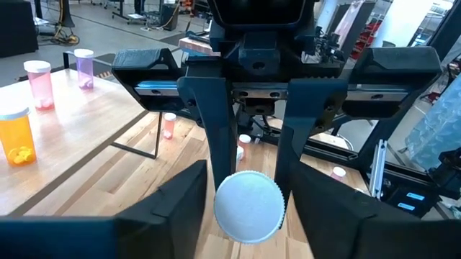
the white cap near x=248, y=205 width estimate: 2.8 centimeters
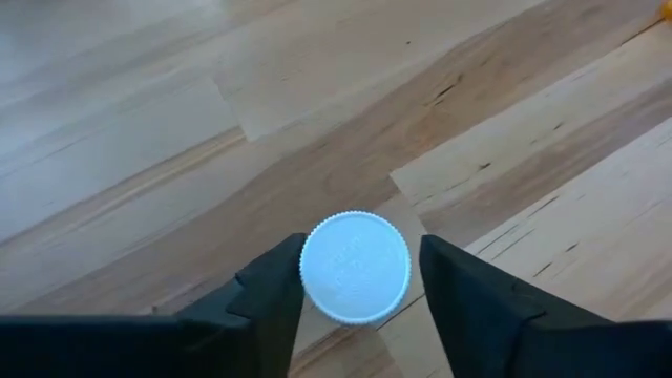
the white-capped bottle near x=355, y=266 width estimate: 2.6 centimeters
